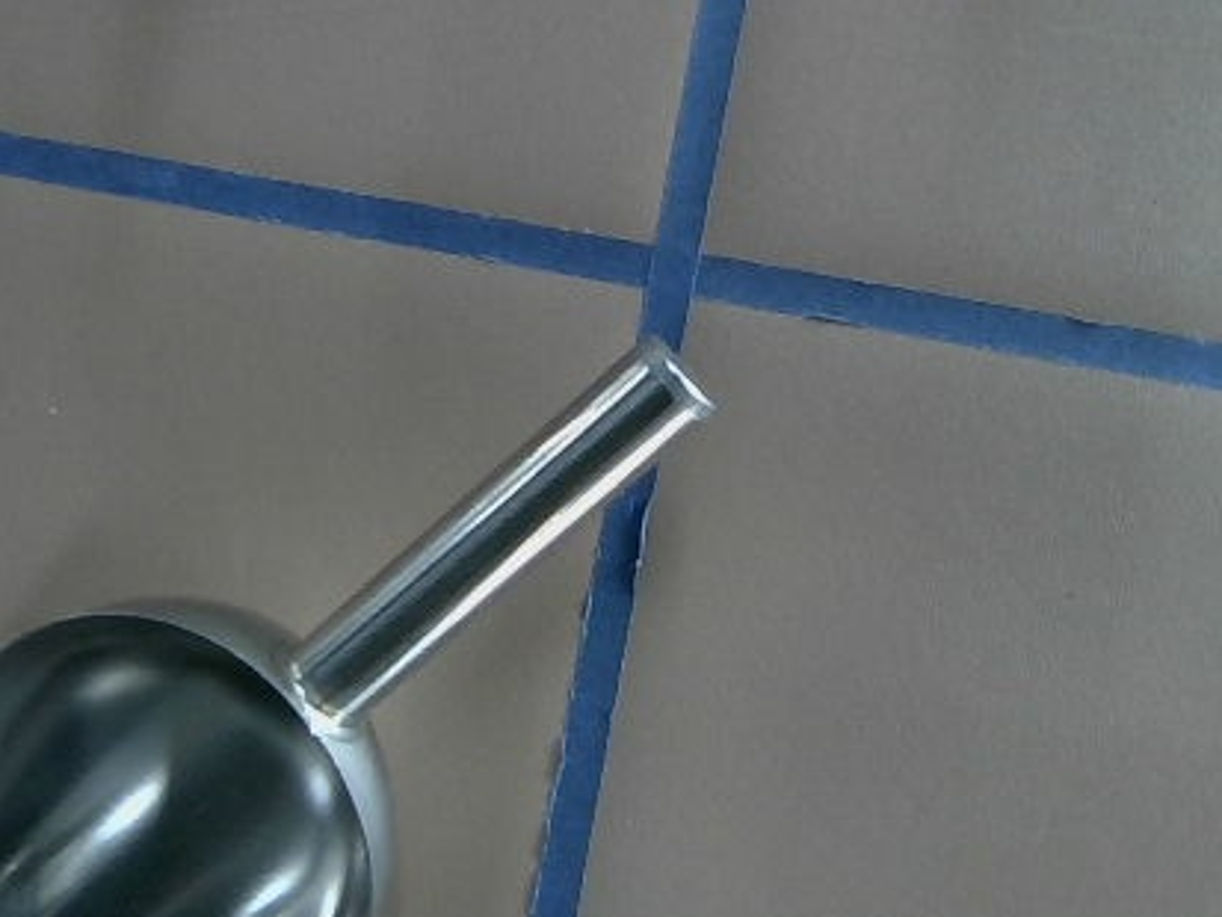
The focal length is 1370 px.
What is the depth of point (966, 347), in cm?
29.8
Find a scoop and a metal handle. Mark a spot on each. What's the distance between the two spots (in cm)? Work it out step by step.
Scoop: at (134, 838), depth: about 27.2 cm
Metal handle: at (608, 439), depth: about 24.8 cm
Gap across the image: about 12.3 cm
Depth gap = 27.2 - 24.8 = 2.4 cm
Distance = sqrt(gap across the image^2 + depth gap^2) = sqrt(12.3^2 + 2.4^2) = 12.5 cm
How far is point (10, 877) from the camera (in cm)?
27.6
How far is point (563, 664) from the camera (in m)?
0.30
